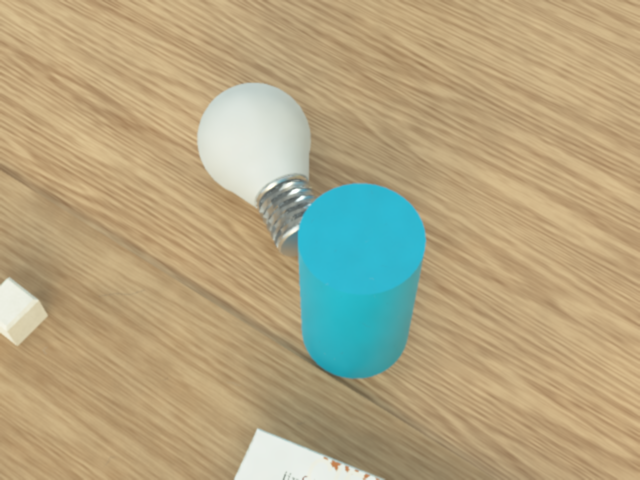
Query: depth from camera for the cylinder seen at [358, 278]
Use cm. No need to be exact. Use a full sentence.
Result: The camera depth at the cylinder seen at [358, 278] is 33 centimeters.
Query: Could you estimate how far the bulb seen at [261, 155] is from the camera in cm? No need to be exact. Use a full sentence.
Result: In camera coordinates, the bulb seen at [261, 155] has a depth of 41 centimeters.
Query: Between the surface at [413, 351] and the surface at [199, 40], what's closest to the camera? Use a full sentence.
Result: Of the surface at [199, 40] and the surface at [413, 351], the one nearer the lens is the surface at [413, 351].
